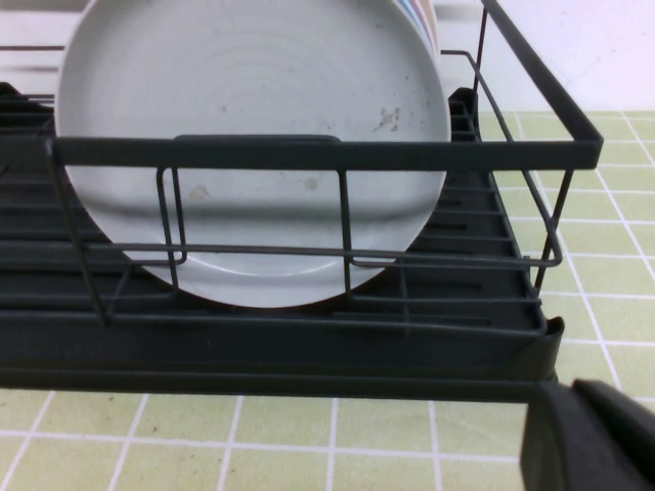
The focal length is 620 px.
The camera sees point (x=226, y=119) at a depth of 0.313 metres.
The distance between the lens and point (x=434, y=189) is 0.318 metres.
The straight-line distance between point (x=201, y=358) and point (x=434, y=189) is 0.147 metres.
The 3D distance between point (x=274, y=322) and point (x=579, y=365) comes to 0.168 metres.
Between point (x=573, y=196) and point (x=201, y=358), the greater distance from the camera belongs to point (x=573, y=196).
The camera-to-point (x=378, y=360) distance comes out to 0.307 metres.
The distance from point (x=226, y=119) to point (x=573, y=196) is 0.280 metres.
